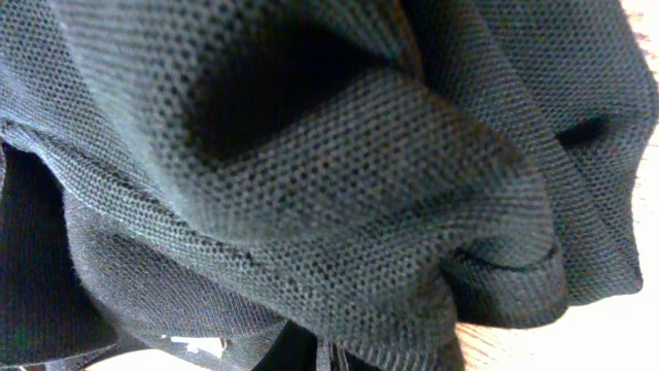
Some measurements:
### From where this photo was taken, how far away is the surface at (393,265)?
approximately 6.0 cm

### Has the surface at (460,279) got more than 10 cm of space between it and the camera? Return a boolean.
false

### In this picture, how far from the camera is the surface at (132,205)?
approximately 6.6 cm

